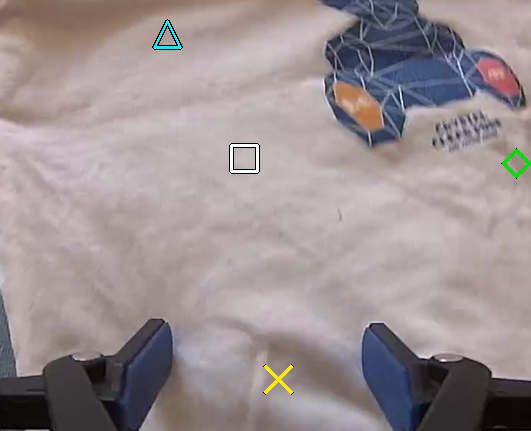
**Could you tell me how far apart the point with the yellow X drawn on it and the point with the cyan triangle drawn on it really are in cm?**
15.8

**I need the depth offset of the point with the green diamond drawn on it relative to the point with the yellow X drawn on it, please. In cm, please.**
5.4

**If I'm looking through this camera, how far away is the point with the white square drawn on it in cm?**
19.6

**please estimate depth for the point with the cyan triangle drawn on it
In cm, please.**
22.7

